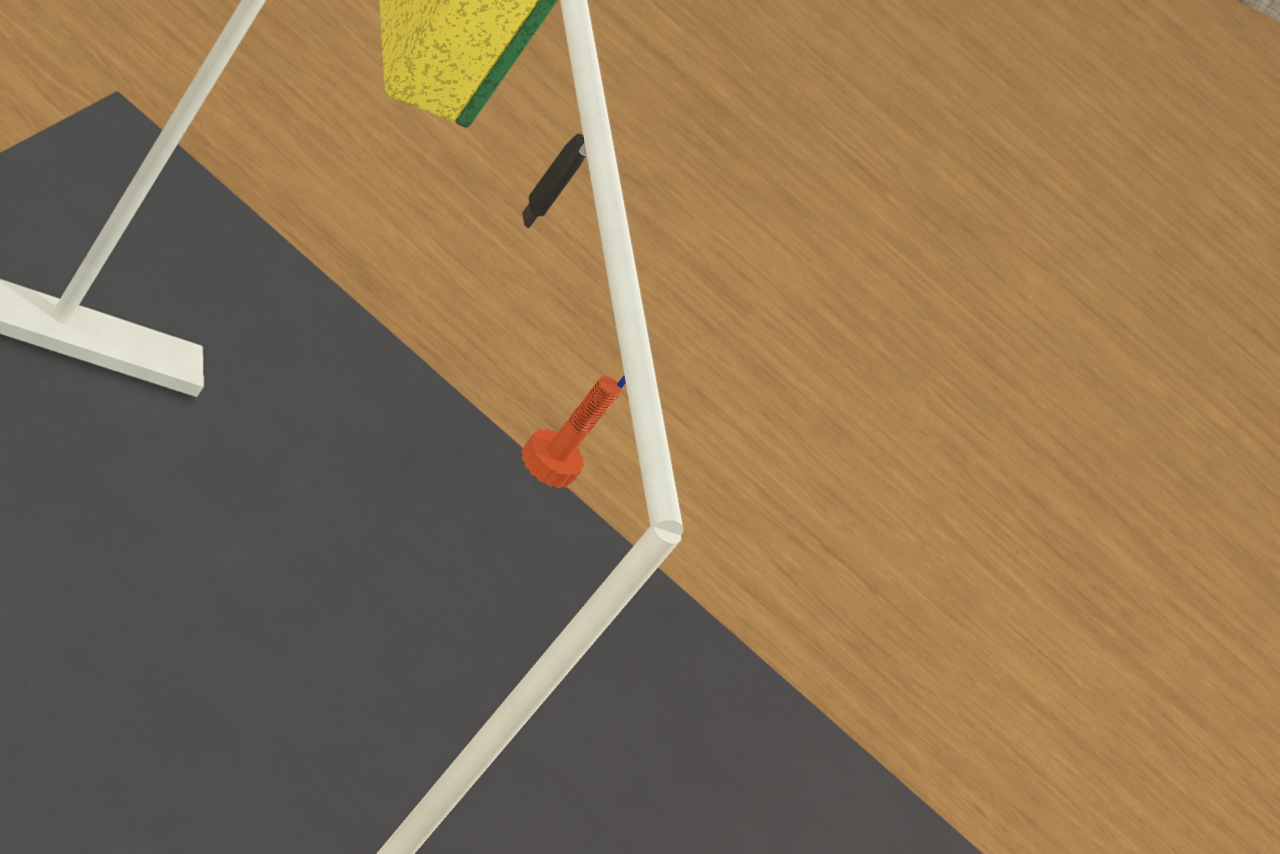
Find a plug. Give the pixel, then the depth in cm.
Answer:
(554,180), 96.8 cm

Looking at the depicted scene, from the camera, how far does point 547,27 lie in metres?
3.250

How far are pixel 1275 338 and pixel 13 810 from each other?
8.915 feet

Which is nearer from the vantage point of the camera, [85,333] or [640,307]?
[640,307]

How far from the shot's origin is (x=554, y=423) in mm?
2761

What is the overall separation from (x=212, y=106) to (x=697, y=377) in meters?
0.561

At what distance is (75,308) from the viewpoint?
1450mm

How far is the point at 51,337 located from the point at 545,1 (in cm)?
44.3

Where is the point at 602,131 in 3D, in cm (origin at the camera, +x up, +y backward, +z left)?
(9.8, -94.9, 1.2)

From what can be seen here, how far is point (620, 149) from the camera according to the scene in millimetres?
3160

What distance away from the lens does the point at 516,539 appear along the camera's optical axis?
155.4 cm

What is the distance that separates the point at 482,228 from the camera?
114.76 inches

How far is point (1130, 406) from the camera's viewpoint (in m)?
3.392

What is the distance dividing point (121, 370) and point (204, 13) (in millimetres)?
1497

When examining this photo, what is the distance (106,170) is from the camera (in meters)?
1.576

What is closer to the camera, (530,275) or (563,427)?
(563,427)

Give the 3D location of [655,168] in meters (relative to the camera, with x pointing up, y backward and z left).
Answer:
(0.285, -3.173, -0.017)

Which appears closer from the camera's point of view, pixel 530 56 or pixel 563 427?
pixel 563 427
